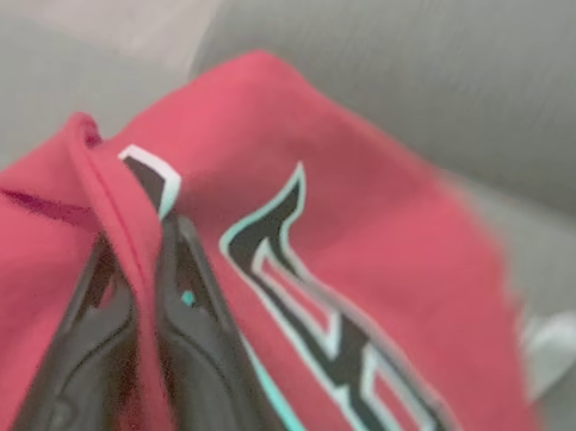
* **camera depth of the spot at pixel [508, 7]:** 39.9 centimeters
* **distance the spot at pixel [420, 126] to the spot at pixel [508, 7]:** 9.2 centimeters
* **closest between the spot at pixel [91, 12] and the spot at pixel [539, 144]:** the spot at pixel [539, 144]
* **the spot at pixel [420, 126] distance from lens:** 39.1 centimeters
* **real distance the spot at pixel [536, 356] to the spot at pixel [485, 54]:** 23.1 centimeters
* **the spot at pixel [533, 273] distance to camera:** 23.9 centimeters
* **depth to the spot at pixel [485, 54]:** 38.4 centimeters
